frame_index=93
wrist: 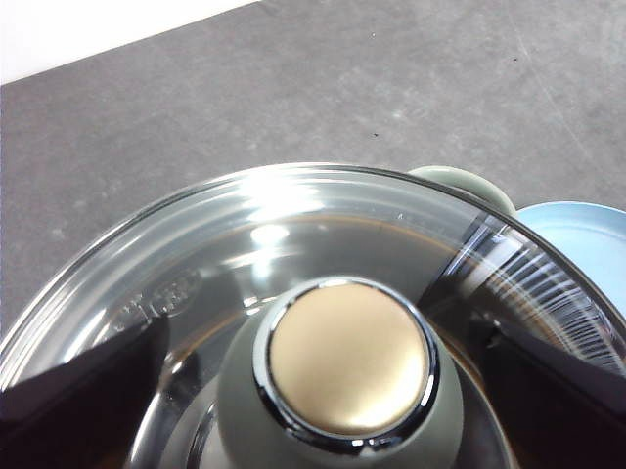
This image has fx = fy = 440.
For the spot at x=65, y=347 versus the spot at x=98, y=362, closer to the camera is the spot at x=98, y=362.
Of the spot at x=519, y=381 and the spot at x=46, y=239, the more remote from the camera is the spot at x=46, y=239.
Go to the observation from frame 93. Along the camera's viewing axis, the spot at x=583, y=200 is 403 millimetres out.
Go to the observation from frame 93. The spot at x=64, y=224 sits 376 millimetres from the camera.
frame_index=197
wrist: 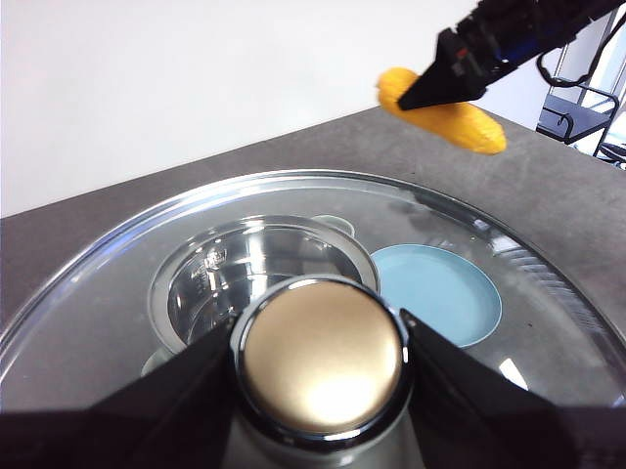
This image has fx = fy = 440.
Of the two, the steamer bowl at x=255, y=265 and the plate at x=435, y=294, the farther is the plate.
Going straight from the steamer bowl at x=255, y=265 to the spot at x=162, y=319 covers 114 millimetres.
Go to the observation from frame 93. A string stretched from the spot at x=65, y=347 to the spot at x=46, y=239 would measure 235 millimetres.
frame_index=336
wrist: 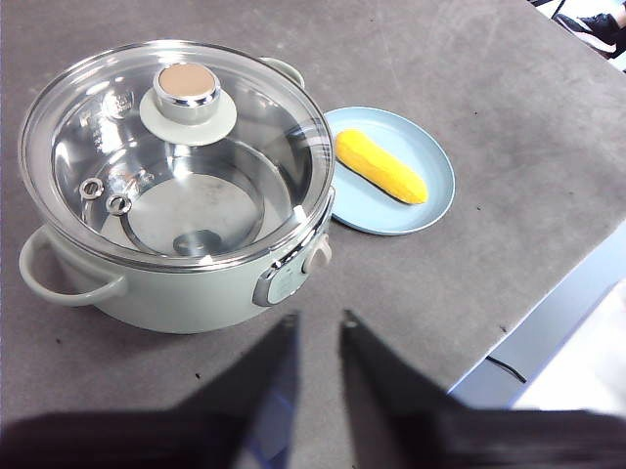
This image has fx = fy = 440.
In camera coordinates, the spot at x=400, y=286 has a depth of 486 millimetres.
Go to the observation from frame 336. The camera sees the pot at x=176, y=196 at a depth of 436 millimetres.
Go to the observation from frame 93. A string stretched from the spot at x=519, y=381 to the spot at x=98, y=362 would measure 96 millimetres.
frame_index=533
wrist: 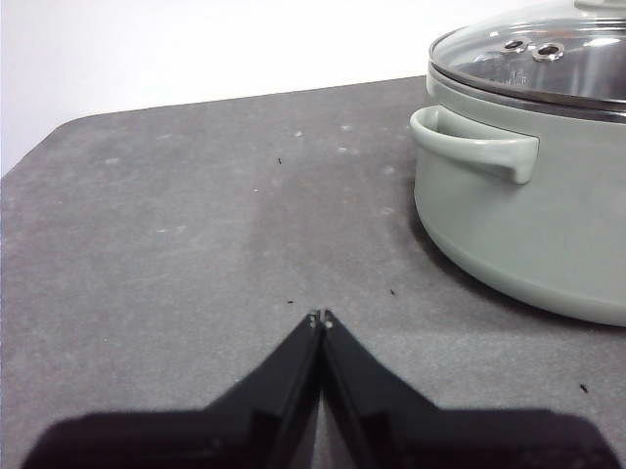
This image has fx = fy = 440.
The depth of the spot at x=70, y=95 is 709 millimetres.
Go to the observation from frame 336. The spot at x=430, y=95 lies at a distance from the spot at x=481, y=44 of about 192 millimetres.
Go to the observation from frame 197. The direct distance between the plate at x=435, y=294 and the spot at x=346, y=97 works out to 628 millimetres.
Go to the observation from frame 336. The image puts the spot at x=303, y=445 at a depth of 384 millimetres.
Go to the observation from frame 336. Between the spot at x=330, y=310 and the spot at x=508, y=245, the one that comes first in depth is the spot at x=330, y=310.
